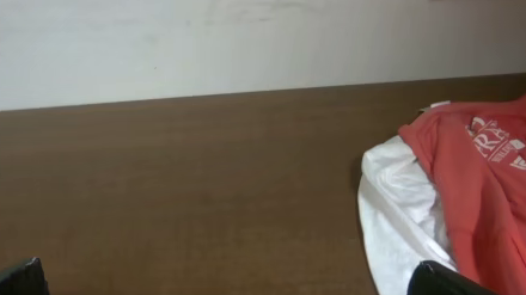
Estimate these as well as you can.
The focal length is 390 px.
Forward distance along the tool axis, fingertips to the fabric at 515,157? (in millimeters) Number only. 286
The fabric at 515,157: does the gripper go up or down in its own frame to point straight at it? down
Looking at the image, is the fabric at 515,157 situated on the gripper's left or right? right
